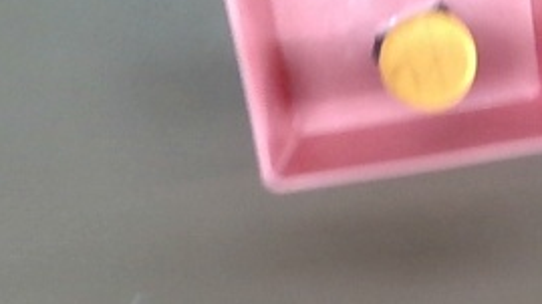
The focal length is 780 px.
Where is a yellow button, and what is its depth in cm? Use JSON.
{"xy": [430, 63], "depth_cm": 31.3}
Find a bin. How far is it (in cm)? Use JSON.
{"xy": [422, 152], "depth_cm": 34.8}
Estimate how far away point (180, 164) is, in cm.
40.4
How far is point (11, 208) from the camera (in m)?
0.408
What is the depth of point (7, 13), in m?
0.383
